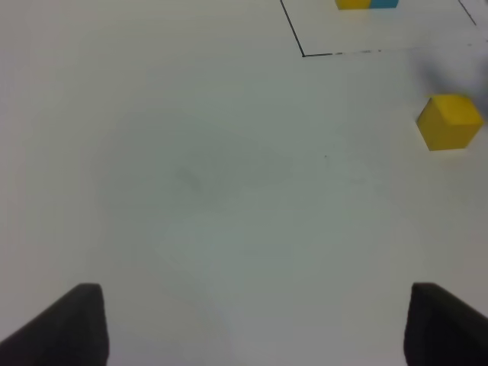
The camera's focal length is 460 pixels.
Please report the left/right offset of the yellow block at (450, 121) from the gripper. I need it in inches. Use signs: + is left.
-7.3
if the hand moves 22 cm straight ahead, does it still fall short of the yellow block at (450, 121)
yes
